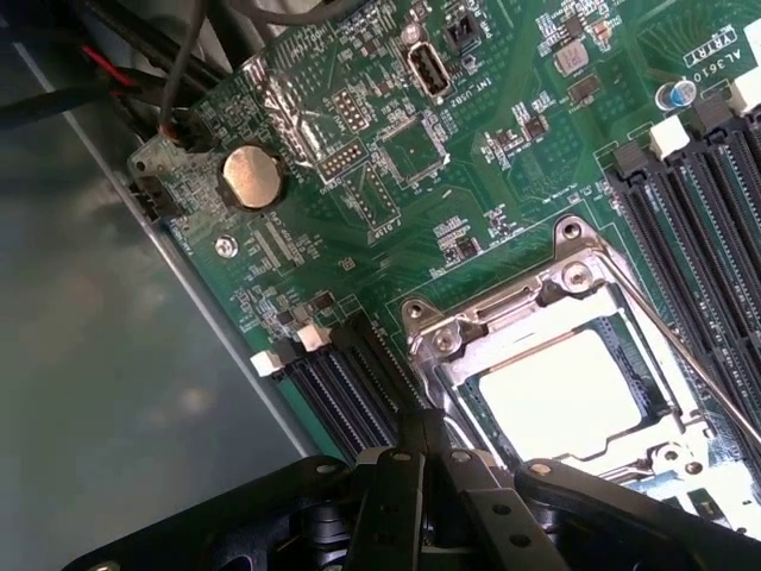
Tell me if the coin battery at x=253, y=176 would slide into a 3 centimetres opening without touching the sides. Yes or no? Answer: Yes.
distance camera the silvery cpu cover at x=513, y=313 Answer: 14.8 centimetres.
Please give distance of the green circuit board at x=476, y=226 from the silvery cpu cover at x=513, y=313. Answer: 3.0 centimetres.
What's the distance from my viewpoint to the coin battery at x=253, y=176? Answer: 15.0 centimetres.
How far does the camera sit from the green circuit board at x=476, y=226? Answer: 14.8 centimetres.
